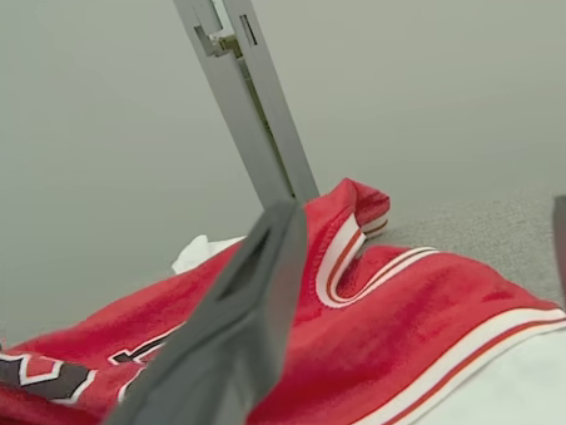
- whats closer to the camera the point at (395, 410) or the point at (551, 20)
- the point at (395, 410)
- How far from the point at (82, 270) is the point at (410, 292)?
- about 67.1 centimeters
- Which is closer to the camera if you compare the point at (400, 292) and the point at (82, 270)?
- the point at (400, 292)
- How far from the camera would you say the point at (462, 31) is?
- about 65.5 centimeters
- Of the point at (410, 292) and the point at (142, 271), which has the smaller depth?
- the point at (410, 292)
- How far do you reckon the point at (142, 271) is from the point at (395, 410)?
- about 64.3 centimeters
